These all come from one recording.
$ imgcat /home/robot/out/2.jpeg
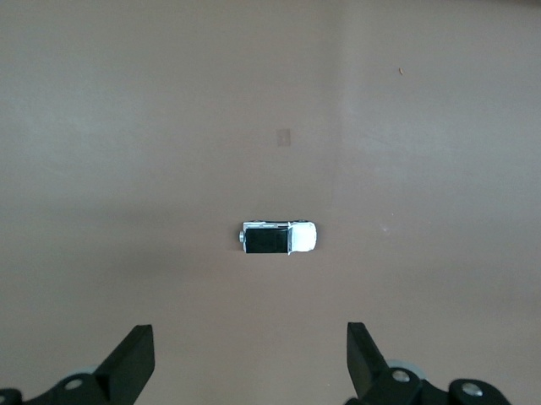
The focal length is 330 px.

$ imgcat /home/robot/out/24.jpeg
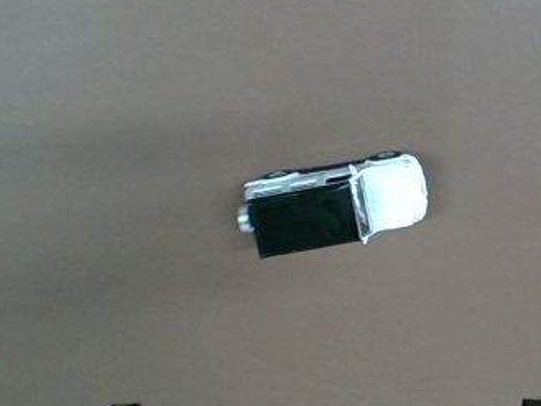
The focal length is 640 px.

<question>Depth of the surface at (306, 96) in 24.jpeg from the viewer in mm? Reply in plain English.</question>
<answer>It's about 453 mm away.</answer>
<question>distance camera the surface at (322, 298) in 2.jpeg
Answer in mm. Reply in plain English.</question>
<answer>The depth is 607 mm.</answer>
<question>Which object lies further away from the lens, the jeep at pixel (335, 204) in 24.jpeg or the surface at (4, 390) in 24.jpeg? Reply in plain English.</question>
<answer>The surface at (4, 390) in 24.jpeg sits farther back.</answer>
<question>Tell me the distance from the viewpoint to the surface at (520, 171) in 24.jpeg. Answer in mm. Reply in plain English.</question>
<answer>Estimated at 449 mm.</answer>
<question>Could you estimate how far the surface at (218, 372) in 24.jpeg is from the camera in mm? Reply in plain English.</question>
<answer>Looks like 524 mm.</answer>
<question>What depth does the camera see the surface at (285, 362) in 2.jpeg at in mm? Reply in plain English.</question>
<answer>Around 623 mm.</answer>
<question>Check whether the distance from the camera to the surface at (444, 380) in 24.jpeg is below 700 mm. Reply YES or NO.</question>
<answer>YES</answer>
